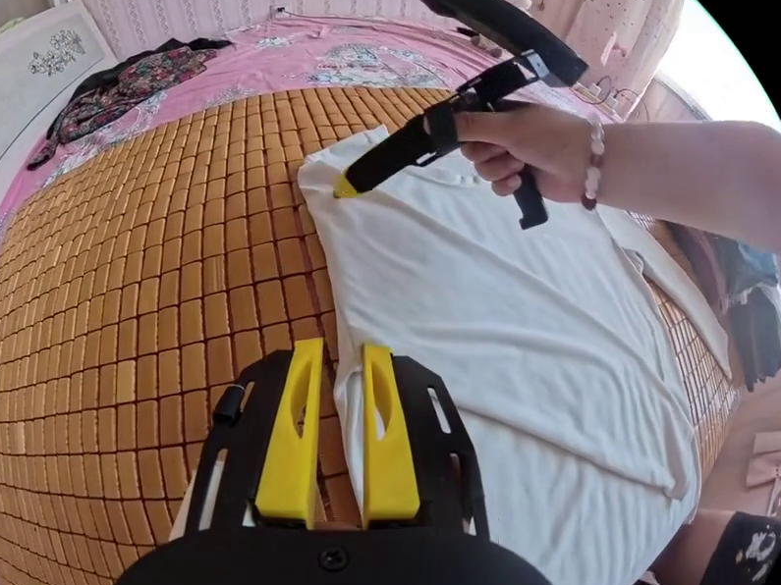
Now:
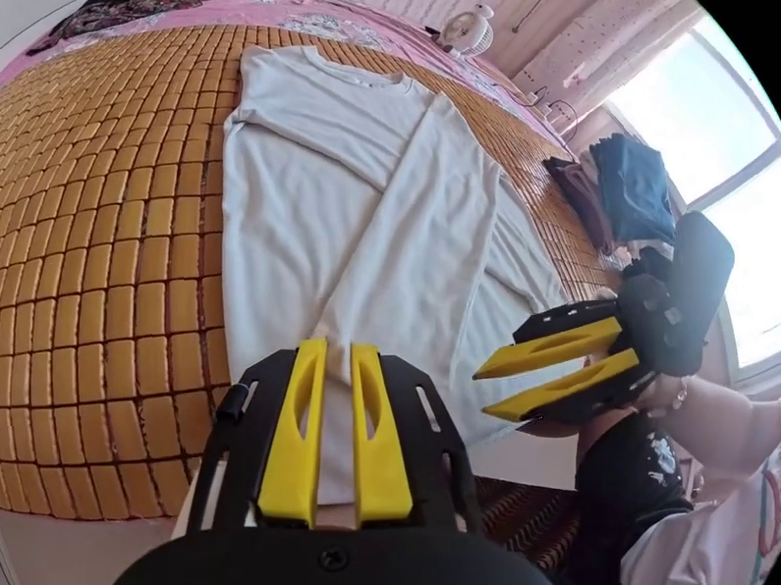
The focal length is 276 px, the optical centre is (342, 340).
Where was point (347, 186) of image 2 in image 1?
[503, 450]
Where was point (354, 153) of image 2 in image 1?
[503, 373]
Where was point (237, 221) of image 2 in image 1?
hidden
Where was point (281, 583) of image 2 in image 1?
on the gripper
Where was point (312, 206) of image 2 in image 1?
hidden
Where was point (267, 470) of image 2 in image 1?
on the gripper
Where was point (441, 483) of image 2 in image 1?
on the gripper
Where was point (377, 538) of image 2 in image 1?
on the gripper
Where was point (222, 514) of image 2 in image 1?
on the gripper
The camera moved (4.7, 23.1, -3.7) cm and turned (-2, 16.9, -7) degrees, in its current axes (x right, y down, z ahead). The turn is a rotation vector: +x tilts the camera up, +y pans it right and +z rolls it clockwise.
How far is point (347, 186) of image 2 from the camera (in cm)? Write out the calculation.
In image 1: (503, 450)
Lens distortion: too large to triangulate
Depth ~ 24.0 cm
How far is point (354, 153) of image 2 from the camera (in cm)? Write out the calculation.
In image 1: (503, 373)
Lens distortion: too large to triangulate
Depth ~ 25.8 cm
